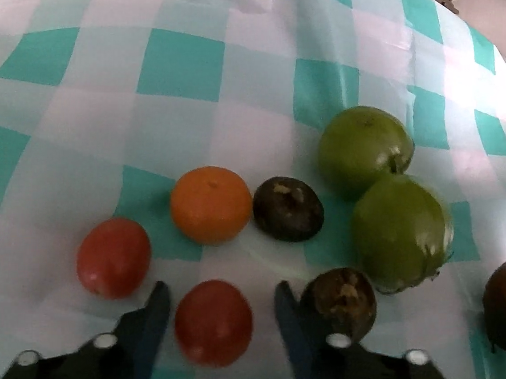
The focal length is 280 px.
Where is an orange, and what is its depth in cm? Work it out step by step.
Pixel: (211, 200)
Edges: (170, 205), (252, 205)
Apparent size = 252 − 170 = 82 px
Real size ≈ 4.1 cm
Depth = focal length × real size ÷ apparent size = 280 × 4.1 ÷ 82 = 14.0 cm
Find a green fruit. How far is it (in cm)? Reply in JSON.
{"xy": [364, 144], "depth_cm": 13.7}
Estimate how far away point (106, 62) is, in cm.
15.7
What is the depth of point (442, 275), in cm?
14.1
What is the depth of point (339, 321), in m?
0.103
